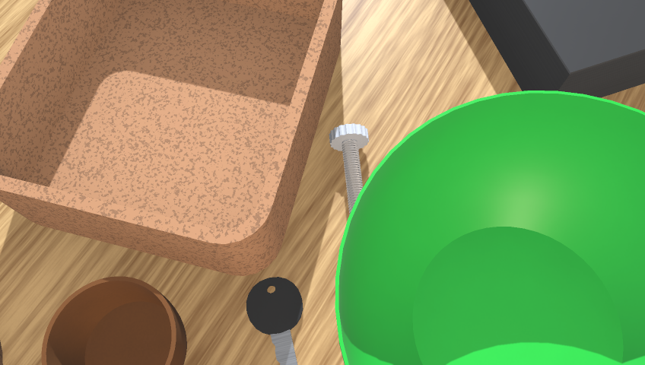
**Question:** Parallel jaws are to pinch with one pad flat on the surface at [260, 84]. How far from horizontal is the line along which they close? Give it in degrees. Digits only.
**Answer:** 90

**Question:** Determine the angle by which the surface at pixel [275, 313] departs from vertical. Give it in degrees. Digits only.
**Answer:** 90

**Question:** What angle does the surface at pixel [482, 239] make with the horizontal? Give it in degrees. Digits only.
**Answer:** 0

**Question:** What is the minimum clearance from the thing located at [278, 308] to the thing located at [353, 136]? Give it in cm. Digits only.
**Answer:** 3.9

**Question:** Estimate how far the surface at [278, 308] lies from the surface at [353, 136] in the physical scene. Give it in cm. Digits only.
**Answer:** 8.7

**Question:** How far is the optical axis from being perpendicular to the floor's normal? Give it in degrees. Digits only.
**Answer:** 67

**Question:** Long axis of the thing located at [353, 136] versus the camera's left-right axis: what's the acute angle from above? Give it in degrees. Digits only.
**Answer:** 85

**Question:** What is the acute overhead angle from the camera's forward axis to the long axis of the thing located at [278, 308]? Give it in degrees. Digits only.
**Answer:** 32

